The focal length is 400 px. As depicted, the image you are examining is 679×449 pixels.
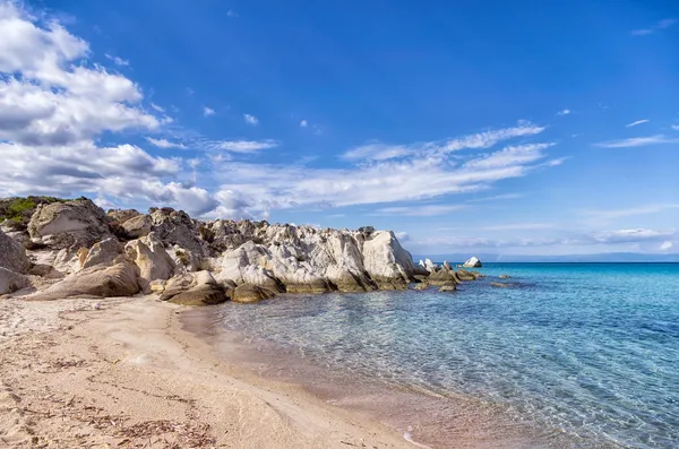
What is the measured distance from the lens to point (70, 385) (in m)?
8.46

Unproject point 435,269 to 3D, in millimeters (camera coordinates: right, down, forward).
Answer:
(15308, 7246, 64312)

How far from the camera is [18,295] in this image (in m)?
23.4

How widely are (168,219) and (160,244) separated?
709 inches

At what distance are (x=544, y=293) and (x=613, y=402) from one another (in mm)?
35758

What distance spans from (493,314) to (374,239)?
25.1 m

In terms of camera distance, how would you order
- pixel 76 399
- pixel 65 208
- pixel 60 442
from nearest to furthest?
1. pixel 60 442
2. pixel 76 399
3. pixel 65 208

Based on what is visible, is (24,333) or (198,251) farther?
(198,251)

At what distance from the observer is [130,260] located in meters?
34.2

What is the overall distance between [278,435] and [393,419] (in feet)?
10.6

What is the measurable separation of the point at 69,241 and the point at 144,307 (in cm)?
2013

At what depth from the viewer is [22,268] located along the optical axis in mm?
28969

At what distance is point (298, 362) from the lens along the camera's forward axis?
1377cm

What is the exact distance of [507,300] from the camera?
114 ft

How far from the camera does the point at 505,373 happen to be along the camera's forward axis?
12.5 meters

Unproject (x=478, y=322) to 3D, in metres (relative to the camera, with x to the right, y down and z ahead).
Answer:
(7.69, 5.46, 22.28)

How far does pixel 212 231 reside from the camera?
6309 centimetres

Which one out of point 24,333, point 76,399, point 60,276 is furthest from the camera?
point 60,276

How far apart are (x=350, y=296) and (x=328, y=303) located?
18.0ft

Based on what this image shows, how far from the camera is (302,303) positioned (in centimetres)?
3052

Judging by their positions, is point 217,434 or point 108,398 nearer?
point 217,434

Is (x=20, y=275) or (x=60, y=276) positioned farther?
(x=60, y=276)

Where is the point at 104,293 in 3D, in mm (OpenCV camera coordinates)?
(-15535, 4567, 26578)
